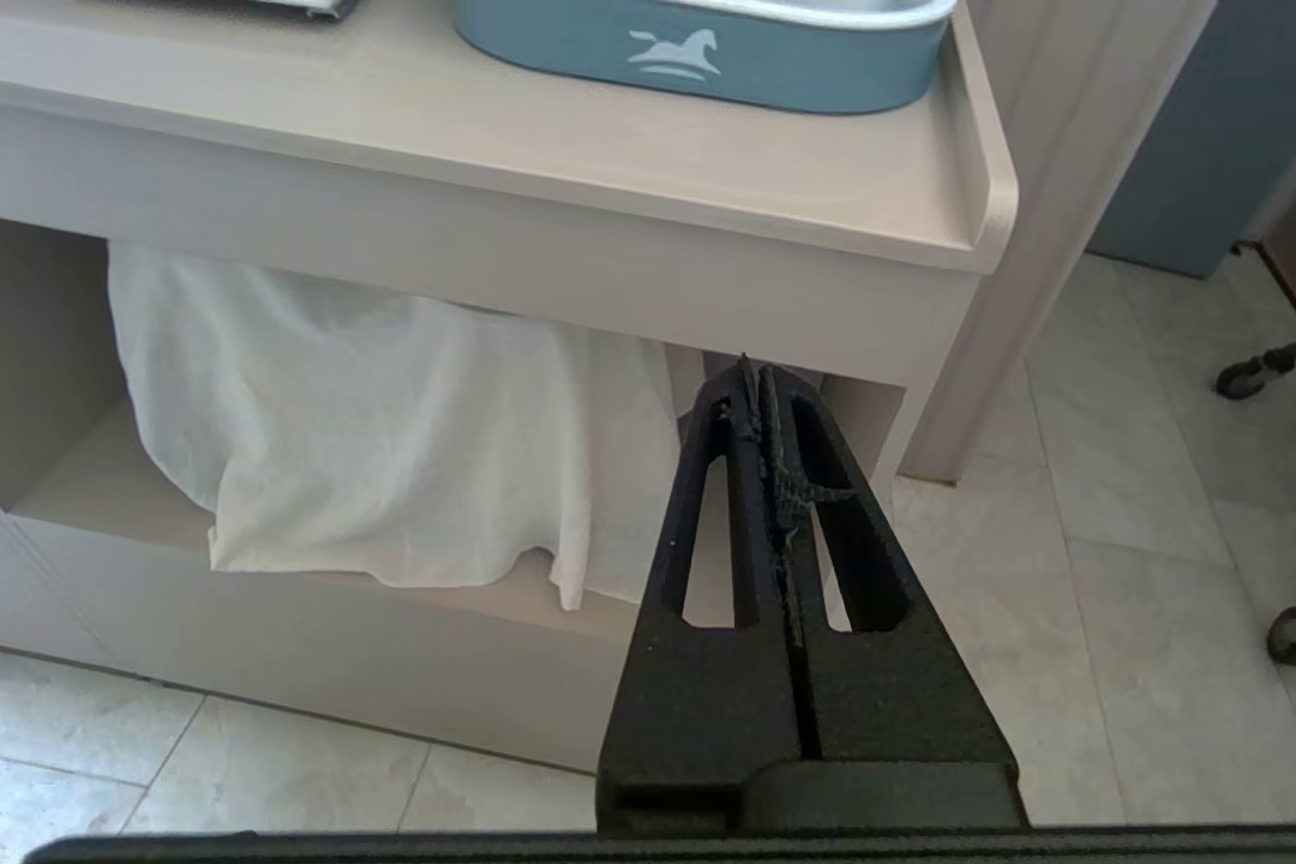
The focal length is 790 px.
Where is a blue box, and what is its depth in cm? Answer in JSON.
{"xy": [803, 55], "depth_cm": 46.5}
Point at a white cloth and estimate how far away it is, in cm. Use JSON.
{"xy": [403, 436], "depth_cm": 70.8}
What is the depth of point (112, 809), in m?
0.98
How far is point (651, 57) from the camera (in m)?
0.47
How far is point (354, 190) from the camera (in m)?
0.44
